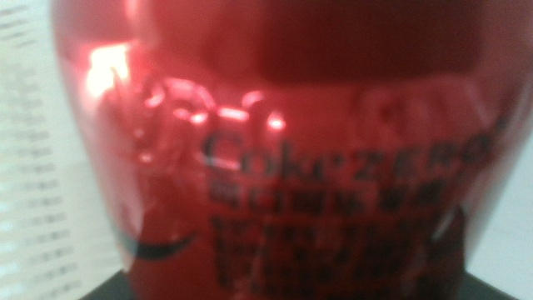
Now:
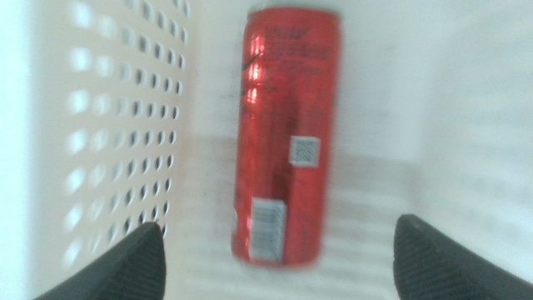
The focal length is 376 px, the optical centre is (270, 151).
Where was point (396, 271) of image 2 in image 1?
on the gripper
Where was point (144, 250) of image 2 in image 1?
on the gripper
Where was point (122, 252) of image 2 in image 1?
on the gripper
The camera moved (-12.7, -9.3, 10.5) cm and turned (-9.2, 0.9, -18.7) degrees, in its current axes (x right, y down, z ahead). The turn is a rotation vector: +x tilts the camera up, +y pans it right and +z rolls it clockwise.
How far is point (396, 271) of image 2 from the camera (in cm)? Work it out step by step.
Match in image 1: it moves with the camera, so can't triangulate
Estimated depth: about 11.7 cm
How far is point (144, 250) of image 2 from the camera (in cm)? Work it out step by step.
Match in image 1: it moves with the camera, so can't triangulate
Estimated depth: about 10.0 cm
